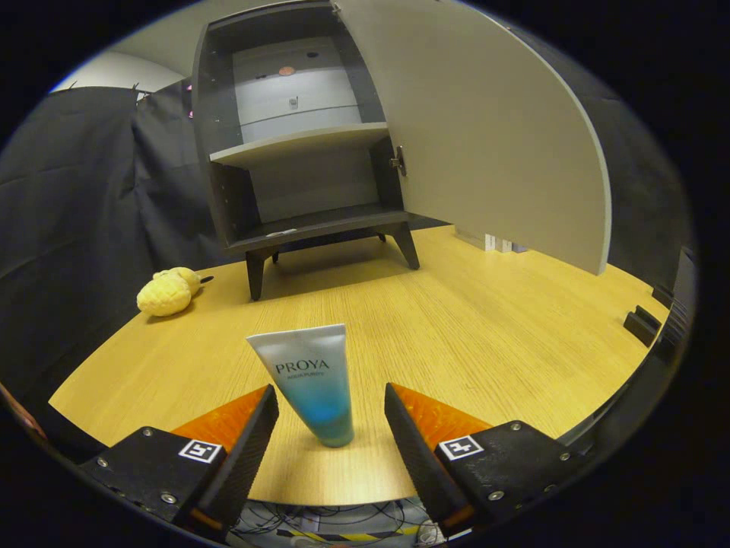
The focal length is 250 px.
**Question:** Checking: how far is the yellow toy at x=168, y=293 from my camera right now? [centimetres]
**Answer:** 40.5 cm

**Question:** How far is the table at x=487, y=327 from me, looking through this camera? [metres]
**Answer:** 0.277 m

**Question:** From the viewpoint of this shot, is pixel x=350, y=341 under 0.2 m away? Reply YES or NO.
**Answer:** NO

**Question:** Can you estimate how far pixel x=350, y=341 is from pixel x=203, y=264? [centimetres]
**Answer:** 82.9 cm

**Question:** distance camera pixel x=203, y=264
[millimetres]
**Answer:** 833 mm

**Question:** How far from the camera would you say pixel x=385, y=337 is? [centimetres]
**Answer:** 29.5 cm

